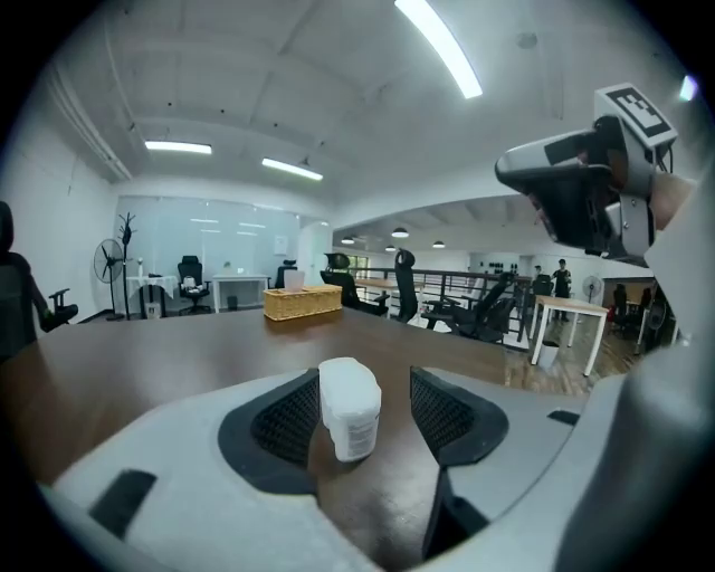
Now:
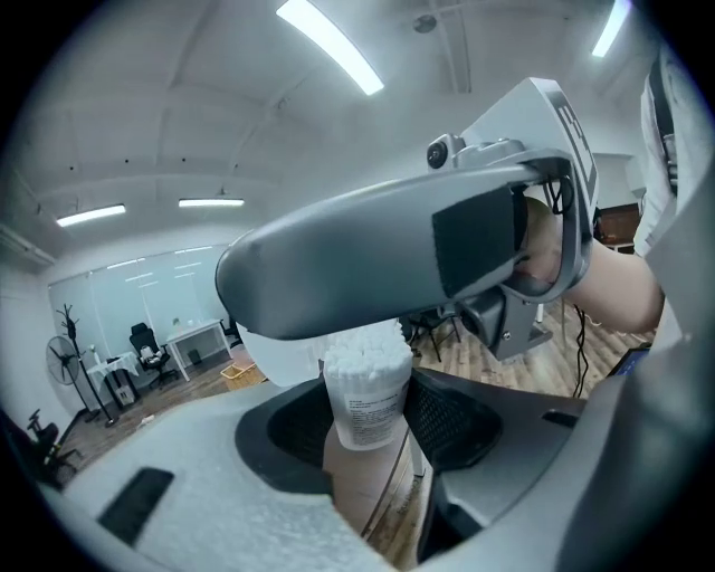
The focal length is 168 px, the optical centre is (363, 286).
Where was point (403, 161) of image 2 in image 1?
[488, 170]
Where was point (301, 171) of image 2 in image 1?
[382, 161]
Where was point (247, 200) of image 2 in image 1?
[326, 176]
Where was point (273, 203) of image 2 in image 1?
[347, 187]
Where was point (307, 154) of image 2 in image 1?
[392, 147]
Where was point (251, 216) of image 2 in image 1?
[325, 193]
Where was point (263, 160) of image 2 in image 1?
[349, 143]
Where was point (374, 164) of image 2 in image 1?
[458, 168]
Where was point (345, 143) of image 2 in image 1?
[432, 142]
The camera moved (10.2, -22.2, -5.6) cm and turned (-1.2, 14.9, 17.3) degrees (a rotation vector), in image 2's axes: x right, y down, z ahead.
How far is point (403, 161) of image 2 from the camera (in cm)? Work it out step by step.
In image 1: (488, 170)
Lens distortion: too large to triangulate
Depth ≈ 219.6 cm
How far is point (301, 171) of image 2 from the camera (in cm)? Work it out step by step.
In image 1: (382, 161)
Lens distortion: too large to triangulate
Depth ≈ 315.8 cm
